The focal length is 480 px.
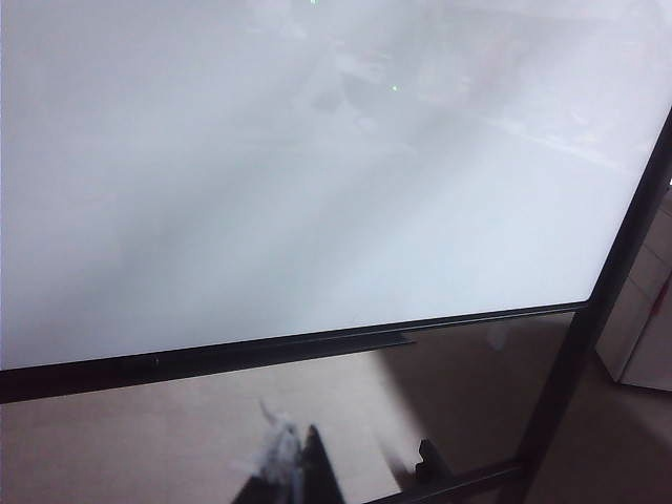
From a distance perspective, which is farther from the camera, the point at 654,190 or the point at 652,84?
the point at 654,190

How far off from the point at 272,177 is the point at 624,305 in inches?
64.26

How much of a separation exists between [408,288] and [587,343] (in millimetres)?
363

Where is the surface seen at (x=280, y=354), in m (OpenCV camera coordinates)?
(-0.067, 0.105, 0.496)

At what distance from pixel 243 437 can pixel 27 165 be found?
105.3 cm

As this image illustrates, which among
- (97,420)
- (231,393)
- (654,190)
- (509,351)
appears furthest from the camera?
(509,351)

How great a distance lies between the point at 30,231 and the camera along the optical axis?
1.223 feet

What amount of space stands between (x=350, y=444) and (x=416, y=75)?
3.566 feet

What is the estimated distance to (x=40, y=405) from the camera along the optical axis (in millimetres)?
1245

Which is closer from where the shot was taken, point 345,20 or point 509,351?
point 345,20

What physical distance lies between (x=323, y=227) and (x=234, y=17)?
19.6cm

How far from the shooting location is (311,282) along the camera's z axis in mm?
493

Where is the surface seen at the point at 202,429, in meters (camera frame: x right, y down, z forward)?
(-0.374, 0.463, 1.253)

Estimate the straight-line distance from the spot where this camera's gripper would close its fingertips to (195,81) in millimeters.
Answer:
332

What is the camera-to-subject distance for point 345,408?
1391 millimetres

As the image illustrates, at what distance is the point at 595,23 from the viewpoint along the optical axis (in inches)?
18.44

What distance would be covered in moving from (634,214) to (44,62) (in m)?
0.666

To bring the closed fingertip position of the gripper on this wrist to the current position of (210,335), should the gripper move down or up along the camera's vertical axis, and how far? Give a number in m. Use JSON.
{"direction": "down", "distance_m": 0.044}

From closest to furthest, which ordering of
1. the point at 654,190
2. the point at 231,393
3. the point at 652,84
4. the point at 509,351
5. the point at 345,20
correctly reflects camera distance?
the point at 345,20 < the point at 652,84 < the point at 654,190 < the point at 231,393 < the point at 509,351

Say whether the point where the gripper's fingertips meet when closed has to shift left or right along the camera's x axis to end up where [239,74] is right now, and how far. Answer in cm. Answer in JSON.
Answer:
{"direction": "left", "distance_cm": 7.2}

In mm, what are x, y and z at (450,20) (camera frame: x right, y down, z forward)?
(91, -200, 412)

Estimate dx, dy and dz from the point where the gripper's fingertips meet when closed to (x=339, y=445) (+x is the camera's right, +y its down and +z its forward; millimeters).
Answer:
(-5, 474, 1175)

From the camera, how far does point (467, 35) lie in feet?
1.390

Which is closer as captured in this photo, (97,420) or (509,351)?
(97,420)

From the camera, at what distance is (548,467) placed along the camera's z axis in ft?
4.259

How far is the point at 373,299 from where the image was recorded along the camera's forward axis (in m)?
0.535

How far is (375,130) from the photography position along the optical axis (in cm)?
43.5
